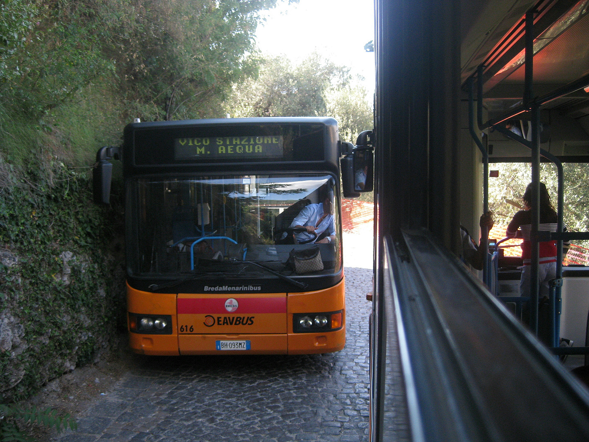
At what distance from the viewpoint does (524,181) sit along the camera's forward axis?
2428mm

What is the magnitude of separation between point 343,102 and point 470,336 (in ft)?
94.2

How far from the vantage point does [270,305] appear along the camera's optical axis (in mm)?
5219

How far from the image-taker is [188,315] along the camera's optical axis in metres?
5.23

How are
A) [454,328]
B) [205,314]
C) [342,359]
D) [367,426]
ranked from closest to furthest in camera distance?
[454,328]
[367,426]
[205,314]
[342,359]

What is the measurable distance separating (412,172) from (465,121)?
66 cm

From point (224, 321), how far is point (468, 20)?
427cm

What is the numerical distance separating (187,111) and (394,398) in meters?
12.3

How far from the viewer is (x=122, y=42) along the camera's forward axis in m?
9.95

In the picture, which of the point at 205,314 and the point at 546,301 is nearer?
the point at 546,301

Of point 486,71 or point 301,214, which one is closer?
point 486,71

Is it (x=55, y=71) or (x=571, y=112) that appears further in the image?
(x=55, y=71)

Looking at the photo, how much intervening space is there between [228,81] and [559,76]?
11.5 metres

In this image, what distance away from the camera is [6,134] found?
465 cm

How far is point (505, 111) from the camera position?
2.26 m

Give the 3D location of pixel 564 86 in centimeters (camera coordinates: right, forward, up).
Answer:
(93, 172, 46)

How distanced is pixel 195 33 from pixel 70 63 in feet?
19.4

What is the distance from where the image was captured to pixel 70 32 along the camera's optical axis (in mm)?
6602

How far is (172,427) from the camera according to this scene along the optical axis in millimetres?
4332

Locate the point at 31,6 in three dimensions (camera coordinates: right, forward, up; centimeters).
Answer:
(-274, 521, 224)

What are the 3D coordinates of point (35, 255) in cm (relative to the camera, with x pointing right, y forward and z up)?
(-249, 481, -33)

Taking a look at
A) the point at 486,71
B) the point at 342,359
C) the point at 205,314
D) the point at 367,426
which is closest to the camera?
the point at 486,71

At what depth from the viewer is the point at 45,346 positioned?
483cm
